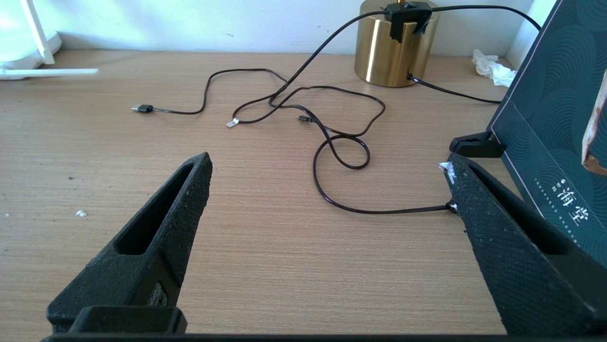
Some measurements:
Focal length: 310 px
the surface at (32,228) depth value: 327 millimetres
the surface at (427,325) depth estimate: 261 millimetres
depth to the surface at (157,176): 376 millimetres
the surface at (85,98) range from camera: 492 millimetres
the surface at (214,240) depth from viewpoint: 317 millimetres
